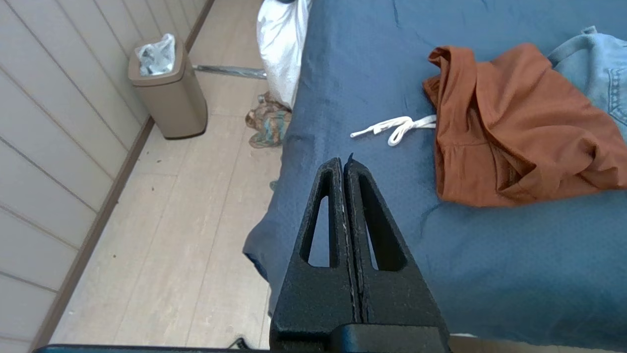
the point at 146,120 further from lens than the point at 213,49 no
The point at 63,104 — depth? 0.916 m
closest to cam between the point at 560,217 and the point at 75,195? the point at 560,217
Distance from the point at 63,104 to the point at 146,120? 0.380 m
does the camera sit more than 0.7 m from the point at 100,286 yes
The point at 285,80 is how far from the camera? 1.122 m
